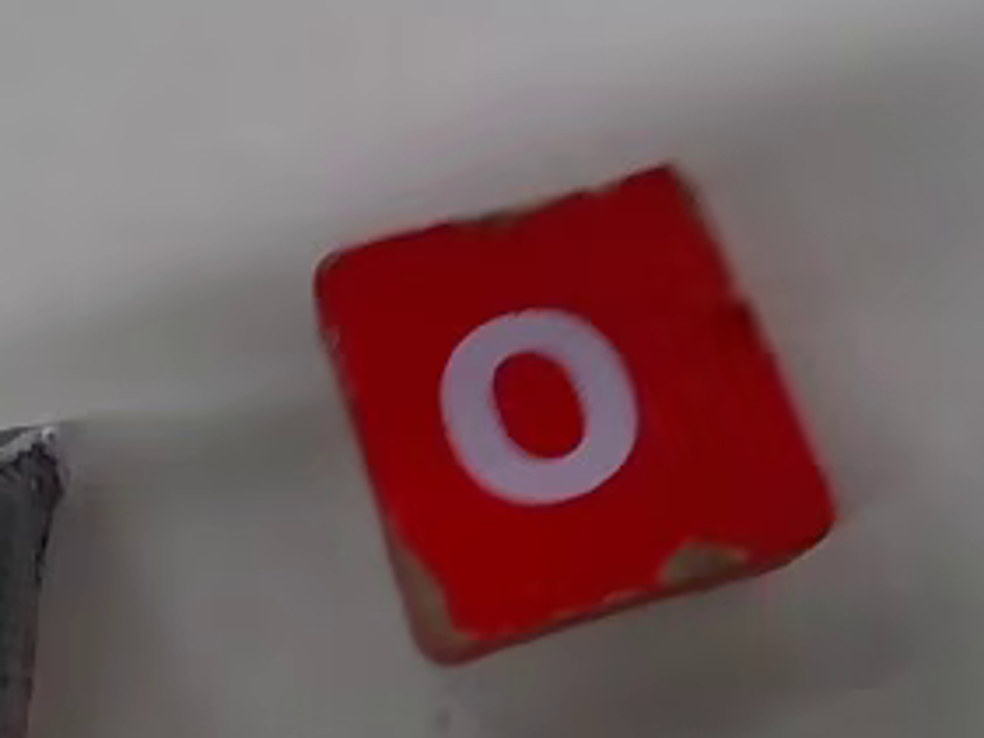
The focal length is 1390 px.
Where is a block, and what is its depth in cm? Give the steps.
Pixel: (562, 414)
Opposite edges: (366, 467), (764, 346)
Size in the image = sqrt((764 - 366)**2 + (467 - 346)**2) = 416 px
True size ~ 3.0 cm
Depth = focal length * true size / size in the image = 1390 * 3.0 / 416 = 10.0 cm
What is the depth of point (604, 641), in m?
0.101
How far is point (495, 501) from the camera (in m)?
0.095
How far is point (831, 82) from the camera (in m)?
0.117
